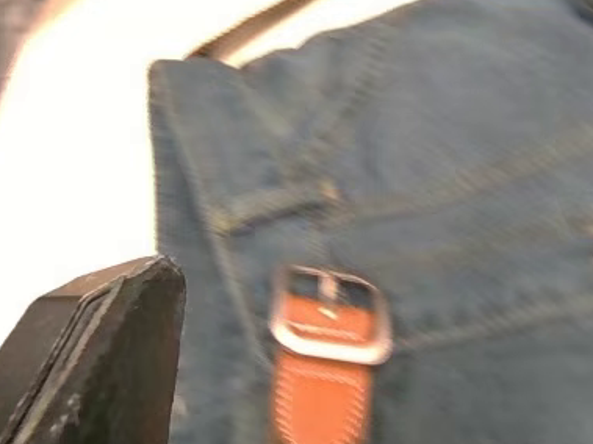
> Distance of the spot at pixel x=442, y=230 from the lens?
24.8 centimeters
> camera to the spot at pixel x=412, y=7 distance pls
32.8 centimeters
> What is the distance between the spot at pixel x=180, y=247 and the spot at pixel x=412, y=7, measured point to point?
18.5 centimeters
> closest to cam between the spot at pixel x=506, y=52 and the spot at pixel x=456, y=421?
the spot at pixel x=456, y=421
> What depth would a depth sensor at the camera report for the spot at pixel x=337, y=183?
26.5 centimeters
